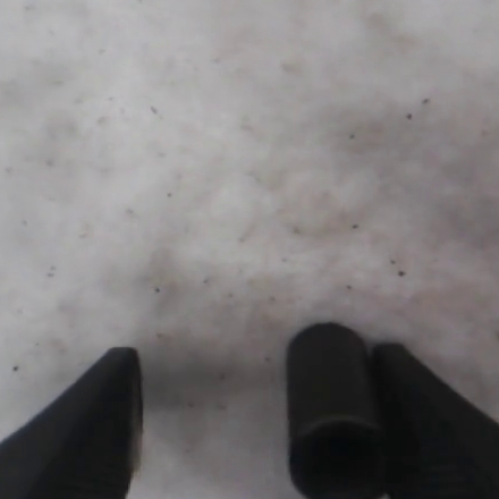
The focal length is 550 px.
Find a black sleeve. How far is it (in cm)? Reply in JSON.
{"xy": [335, 424], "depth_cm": 8.8}
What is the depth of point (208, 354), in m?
0.12
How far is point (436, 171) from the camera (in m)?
0.11
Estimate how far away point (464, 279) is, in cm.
11.1
